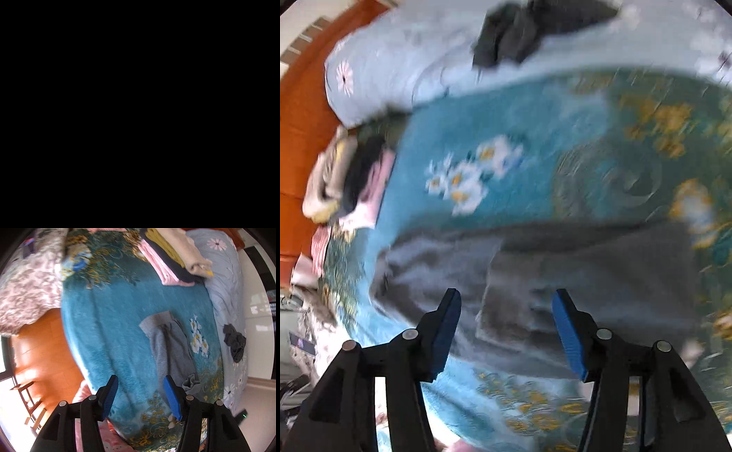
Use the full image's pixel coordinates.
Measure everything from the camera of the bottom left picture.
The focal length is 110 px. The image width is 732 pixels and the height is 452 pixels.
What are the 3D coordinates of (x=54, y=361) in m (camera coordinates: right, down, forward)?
(-0.842, 0.136, 0.794)

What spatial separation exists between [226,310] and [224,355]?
296mm

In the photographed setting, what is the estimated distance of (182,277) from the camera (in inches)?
12.03

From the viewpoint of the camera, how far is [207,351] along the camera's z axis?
18.71 inches

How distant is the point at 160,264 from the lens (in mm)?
301

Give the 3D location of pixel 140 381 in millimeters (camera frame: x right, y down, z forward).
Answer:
(3, 110, 328)

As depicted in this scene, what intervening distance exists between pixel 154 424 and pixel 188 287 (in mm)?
653

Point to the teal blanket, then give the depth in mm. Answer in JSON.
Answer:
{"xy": [107, 331], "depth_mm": 290}

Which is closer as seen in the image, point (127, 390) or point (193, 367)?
point (127, 390)

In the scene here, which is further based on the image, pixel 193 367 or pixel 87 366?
pixel 193 367

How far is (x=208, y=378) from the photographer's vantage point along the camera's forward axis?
489 mm

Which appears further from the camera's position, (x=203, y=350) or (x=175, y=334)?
(x=203, y=350)

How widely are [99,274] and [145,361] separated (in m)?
0.336

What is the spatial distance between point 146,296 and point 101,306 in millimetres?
156

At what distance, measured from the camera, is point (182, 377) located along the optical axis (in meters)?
0.389

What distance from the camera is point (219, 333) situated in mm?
507

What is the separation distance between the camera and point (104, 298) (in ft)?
0.939

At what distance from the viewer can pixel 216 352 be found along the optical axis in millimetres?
514
